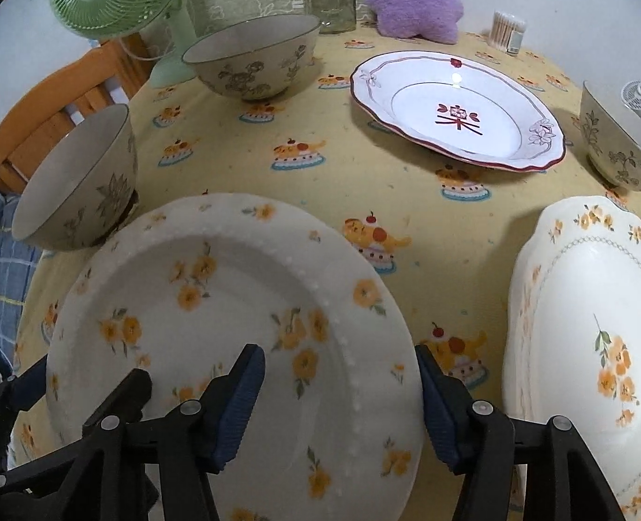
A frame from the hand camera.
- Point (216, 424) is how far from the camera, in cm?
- 6.7 centimetres.
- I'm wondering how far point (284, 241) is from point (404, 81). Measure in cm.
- 20.3 centimetres.
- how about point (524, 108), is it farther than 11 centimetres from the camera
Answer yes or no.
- Yes.
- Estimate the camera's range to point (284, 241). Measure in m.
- 0.125 metres.
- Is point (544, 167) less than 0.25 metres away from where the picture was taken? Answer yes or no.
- Yes.
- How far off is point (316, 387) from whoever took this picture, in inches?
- 4.3 inches.
